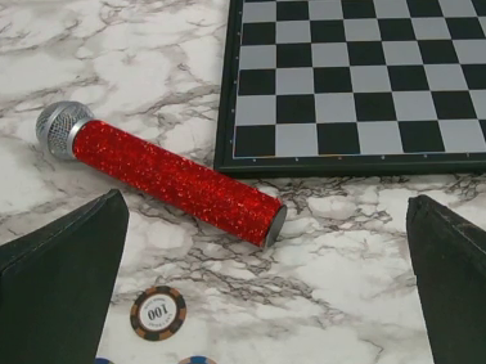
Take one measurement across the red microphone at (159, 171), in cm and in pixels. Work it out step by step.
Real span ≈ 3.7 cm
Opposite edges: (149, 195), (168, 152)
Apparent span = √((168 - 149)² + (195 - 152)²) = 47 px
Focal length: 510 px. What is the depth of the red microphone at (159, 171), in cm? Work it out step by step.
Distance = focal length × real span / apparent span = 510 × 3.7 / 47 = 40.1 cm
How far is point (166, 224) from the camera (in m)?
0.41
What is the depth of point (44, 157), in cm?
45.4
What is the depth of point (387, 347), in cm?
34.2
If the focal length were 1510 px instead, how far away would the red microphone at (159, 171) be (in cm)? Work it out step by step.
Distance = focal length × real span / apparent span = 1510 × 3.7 / 47 = 118.9 cm
